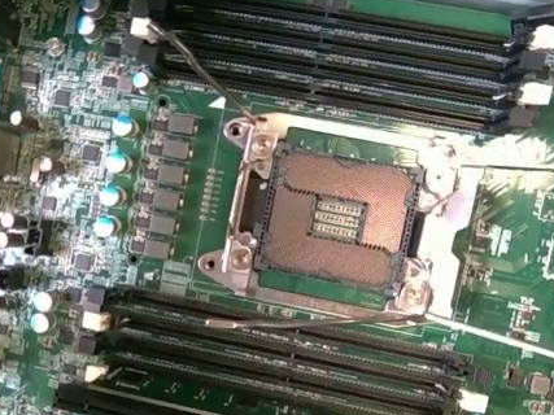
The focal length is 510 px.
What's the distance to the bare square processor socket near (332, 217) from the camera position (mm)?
Maybe 211 mm.
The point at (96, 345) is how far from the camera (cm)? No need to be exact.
19 cm.
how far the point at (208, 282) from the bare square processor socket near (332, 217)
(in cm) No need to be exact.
It's about 6 cm.
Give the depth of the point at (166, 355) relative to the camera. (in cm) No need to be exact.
Maybe 21 cm.
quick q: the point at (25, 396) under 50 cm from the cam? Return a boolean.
true
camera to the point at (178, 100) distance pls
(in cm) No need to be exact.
Looks like 21 cm.
